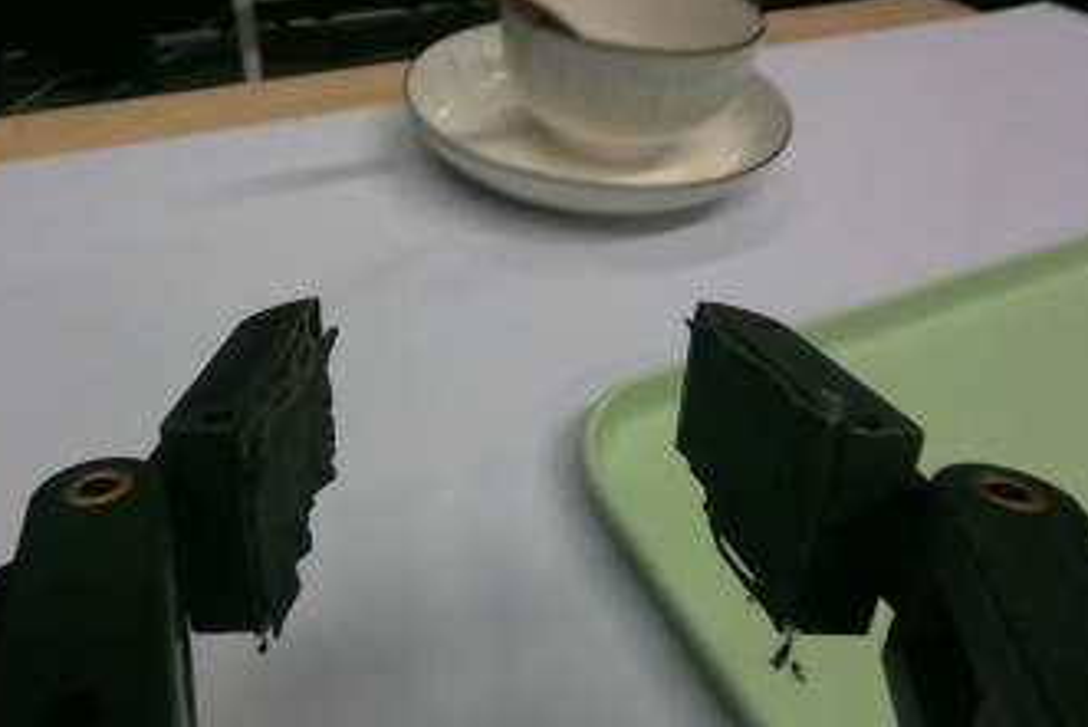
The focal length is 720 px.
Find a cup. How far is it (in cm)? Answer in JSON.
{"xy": [622, 83], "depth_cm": 28.3}
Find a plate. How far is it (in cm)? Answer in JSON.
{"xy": [481, 129], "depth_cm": 35.8}
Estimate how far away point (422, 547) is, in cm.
19.7
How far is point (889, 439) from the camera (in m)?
0.071
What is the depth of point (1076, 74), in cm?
46.0
